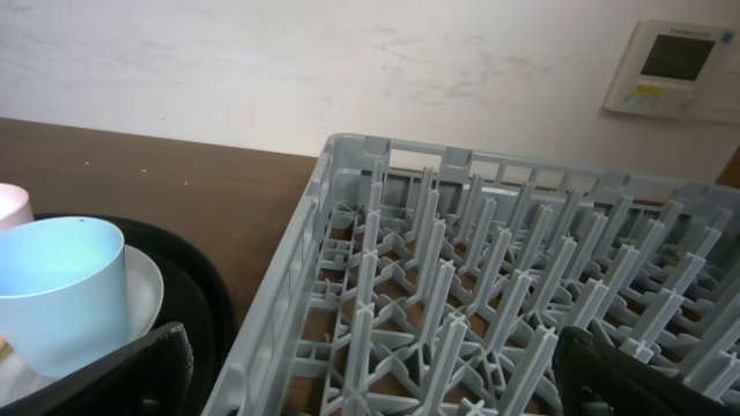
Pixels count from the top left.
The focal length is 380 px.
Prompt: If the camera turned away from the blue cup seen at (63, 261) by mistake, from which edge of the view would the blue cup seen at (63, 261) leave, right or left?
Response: left

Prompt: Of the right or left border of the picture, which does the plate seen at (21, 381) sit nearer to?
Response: left

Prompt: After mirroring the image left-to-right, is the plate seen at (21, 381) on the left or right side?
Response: right

